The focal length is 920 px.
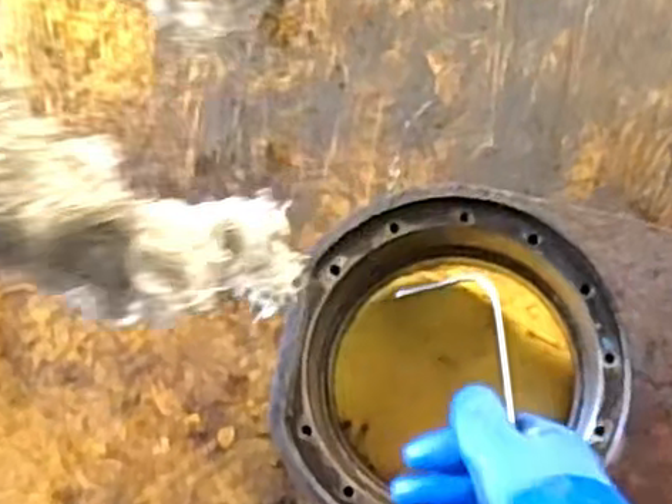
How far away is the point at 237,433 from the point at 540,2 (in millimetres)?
401

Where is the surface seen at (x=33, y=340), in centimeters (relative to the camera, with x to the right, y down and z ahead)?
(-21.0, 6.5, 68.0)

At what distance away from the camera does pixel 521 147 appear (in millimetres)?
700

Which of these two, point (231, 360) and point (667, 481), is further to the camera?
point (231, 360)

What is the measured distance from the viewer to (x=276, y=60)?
0.715 m

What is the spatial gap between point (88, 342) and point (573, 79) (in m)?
0.411

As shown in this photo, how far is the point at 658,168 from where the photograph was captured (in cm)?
69.4

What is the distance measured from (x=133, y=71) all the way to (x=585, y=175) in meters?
0.347

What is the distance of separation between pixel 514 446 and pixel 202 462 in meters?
0.280

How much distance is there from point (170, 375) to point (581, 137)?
355mm

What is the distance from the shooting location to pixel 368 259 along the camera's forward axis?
58.5cm

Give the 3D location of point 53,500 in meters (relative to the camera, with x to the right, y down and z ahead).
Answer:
(-0.194, 0.175, 0.656)

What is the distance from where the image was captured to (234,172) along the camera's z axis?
69.7cm

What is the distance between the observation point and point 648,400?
0.531 m

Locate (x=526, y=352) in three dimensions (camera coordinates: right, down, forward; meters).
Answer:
(0.142, 0.074, 0.662)

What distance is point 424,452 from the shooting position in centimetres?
50.6

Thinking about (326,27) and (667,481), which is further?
(326,27)

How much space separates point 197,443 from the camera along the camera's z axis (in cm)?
66.1

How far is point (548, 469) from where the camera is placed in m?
0.440
